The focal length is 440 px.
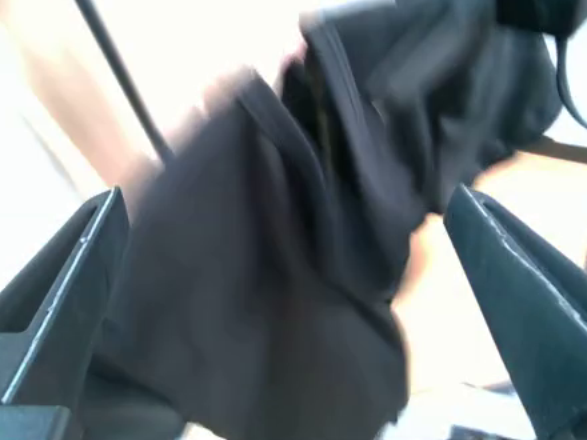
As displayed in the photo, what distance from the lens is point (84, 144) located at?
731mm

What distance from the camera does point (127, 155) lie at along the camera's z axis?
810 millimetres

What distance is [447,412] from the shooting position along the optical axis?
94.5cm

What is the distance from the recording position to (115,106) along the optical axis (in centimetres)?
72.9

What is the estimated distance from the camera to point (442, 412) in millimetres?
947
